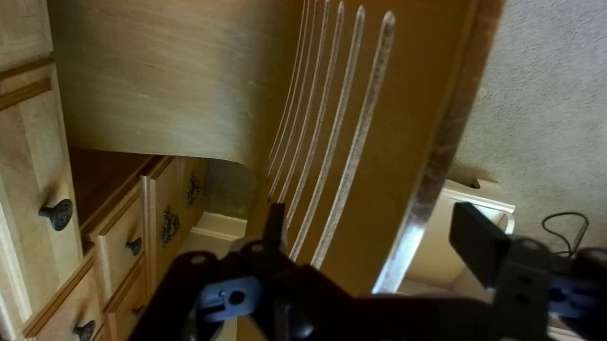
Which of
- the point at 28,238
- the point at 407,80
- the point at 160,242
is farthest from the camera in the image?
the point at 160,242

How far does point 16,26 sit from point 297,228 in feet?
0.870

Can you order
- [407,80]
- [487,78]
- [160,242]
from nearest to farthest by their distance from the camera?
[407,80] < [160,242] < [487,78]

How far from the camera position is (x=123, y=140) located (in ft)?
1.874

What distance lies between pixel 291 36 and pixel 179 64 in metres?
0.169

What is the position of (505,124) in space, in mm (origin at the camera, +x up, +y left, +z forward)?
(129, -525, 917)

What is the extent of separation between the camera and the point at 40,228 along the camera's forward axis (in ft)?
1.121

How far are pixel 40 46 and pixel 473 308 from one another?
1.194 ft

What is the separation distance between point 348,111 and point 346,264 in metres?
0.088

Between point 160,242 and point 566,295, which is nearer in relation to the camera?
point 566,295

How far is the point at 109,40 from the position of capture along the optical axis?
0.494 m

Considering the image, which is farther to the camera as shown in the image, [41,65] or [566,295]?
[41,65]

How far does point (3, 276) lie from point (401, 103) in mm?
377

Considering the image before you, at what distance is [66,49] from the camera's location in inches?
19.72

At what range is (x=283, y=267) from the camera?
0.106 meters

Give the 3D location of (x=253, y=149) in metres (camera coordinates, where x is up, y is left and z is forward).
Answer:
(0.038, 0.085, 0.564)

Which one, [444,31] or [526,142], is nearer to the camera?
[444,31]

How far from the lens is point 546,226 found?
108.0cm

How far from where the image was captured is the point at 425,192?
0.427ft

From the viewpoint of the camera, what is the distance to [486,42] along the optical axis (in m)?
0.108

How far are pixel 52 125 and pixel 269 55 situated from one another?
27.6 cm

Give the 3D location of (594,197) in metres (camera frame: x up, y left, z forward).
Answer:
(-0.071, -0.839, 1.014)

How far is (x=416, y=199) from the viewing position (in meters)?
0.132
